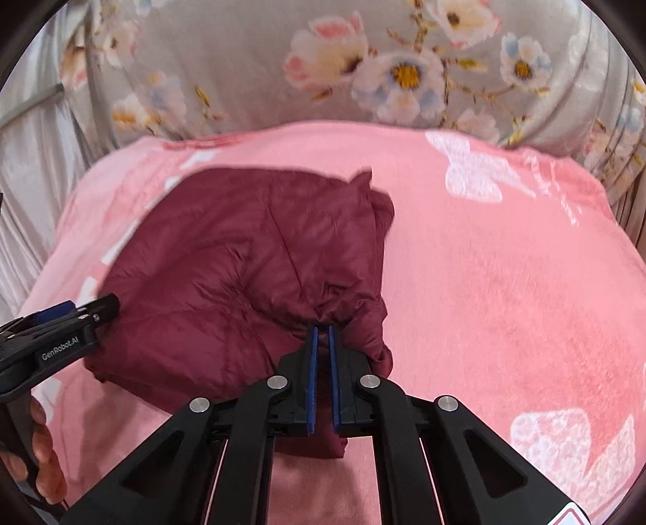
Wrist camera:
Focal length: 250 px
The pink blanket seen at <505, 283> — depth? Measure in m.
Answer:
around 0.240 metres
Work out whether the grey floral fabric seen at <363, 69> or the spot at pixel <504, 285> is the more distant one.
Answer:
the grey floral fabric seen at <363, 69>
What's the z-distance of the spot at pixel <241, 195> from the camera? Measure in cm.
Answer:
around 22.1 centimetres
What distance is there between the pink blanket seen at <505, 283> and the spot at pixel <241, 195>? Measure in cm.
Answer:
around 30.4 centimetres
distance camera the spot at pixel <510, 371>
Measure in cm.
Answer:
around 17.1 centimetres
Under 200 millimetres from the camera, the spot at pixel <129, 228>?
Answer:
nope
